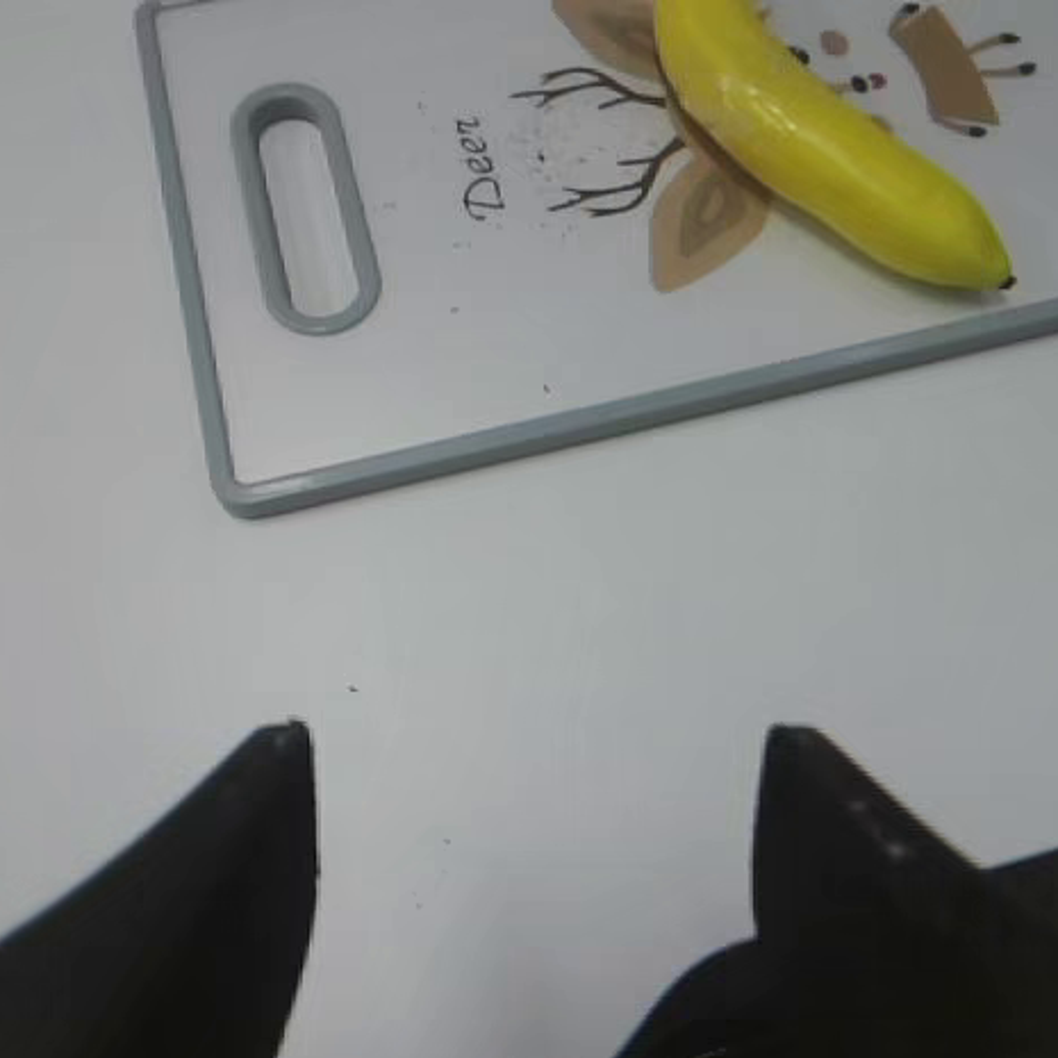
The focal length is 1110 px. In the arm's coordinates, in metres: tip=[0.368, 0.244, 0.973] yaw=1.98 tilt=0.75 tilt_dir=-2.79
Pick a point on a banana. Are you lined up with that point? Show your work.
Banana: at (763, 103)
Spot straight below the gripper: (481, 905)
Gap right in the picture ≈ 0.089 m
Gap up in the picture ≈ 0.255 m
Picture right, in the arm's axes = (cos(yaw), sin(yaw)) = (cos(1.98), sin(1.98)) = (-0.398, 0.917)
Picture up, in the arm's axes = (-sin(yaw), cos(yaw)) = (-0.917, -0.398)
Move = gap right × picture right + gap up × picture up = 0.089 × (-0.398, 0.917) + 0.255 × (-0.917, -0.398) = (-0.269, -0.020) m
Target = tip + move = (0.368, 0.244) + (-0.269, -0.020) = (0.099, 0.224) m
Length of the move = √((-0.269)² + (-0.020)²) = 0.270 m
Lined up (within 0.02 m)? 0.270 ≥ 0.02, so no
